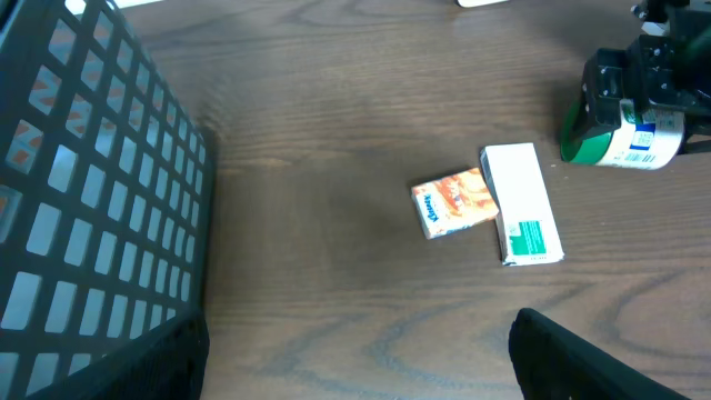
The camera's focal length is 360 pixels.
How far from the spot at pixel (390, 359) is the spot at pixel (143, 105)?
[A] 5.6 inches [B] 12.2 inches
B
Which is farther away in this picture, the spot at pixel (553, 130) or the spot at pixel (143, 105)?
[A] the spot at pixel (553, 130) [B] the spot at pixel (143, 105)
A
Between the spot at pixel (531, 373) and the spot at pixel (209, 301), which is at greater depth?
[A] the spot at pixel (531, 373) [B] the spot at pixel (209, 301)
B
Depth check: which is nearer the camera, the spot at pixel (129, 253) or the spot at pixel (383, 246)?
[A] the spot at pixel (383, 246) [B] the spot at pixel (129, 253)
B
